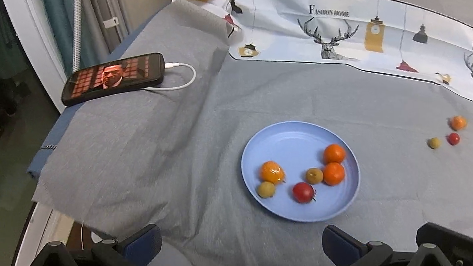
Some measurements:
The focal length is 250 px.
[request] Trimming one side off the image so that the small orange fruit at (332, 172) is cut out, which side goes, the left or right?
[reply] right
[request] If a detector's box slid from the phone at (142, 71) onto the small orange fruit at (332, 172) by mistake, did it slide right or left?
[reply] right
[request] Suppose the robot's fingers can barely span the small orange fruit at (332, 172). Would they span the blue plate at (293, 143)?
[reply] no
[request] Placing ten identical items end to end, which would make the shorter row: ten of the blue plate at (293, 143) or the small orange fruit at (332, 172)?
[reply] the small orange fruit
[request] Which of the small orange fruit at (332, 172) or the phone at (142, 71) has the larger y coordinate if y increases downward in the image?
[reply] the small orange fruit
